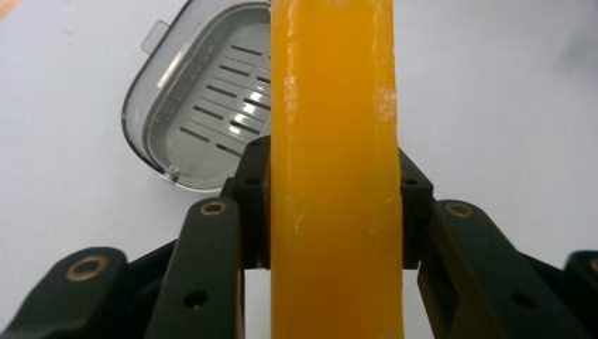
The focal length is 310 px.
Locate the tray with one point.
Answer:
[200, 106]

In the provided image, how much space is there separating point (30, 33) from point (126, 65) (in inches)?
3.39

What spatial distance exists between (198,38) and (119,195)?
12.1 cm

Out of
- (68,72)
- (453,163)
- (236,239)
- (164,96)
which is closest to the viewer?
(236,239)

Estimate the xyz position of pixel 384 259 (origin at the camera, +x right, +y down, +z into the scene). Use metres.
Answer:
(0.020, 0.021, 0.072)

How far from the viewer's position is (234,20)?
0.662 ft

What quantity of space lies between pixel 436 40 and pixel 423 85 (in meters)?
0.040

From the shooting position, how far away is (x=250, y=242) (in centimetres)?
8.3

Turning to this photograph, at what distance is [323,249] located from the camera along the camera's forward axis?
7.1cm

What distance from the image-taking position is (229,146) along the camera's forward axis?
0.597 ft

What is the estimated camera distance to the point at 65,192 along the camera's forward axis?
0.216 metres

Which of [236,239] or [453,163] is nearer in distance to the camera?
[236,239]

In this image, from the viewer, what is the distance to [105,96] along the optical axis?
231 mm

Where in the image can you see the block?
(332, 170)

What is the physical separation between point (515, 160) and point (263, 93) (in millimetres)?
179

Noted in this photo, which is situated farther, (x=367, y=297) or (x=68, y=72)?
(x=68, y=72)

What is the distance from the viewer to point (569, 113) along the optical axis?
0.219 m

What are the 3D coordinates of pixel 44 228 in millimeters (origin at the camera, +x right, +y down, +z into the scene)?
(-177, 40, 210)

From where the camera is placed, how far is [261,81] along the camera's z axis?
0.629 feet
